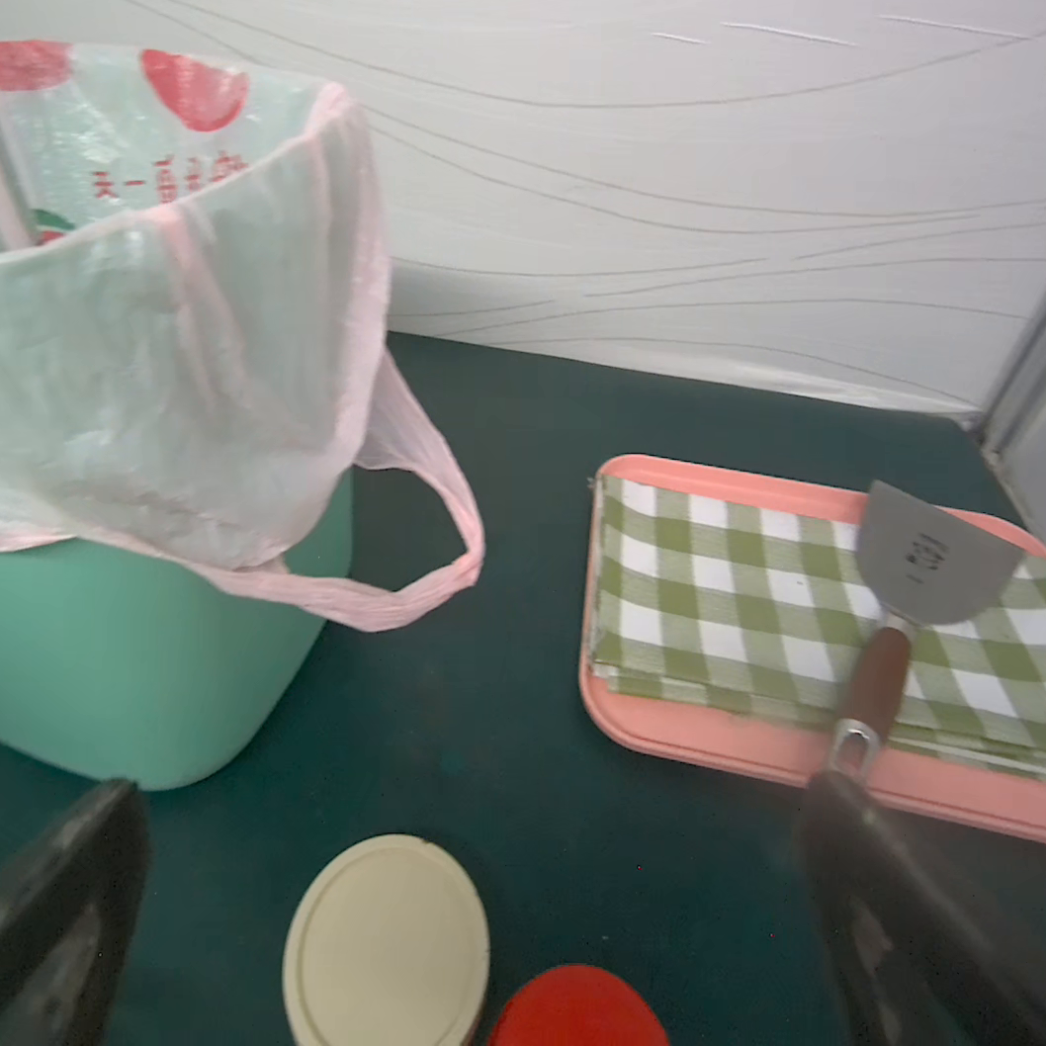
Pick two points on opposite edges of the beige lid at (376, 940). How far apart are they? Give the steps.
True size: about 7.9 cm
Edges: (287, 940), (488, 940)
Size in pixels = 488 - 287 = 201 px
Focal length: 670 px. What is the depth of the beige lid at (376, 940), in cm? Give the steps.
Depth = focal length * true size / size in pixels = 670 * 7.9 / 201 = 26.3 cm
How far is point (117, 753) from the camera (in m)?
0.299
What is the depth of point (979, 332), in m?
0.577
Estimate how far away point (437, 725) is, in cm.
35.5
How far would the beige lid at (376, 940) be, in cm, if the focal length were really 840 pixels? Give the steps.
Depth = focal length * true size / size in pixels = 840 * 7.9 / 201 = 33.0 cm
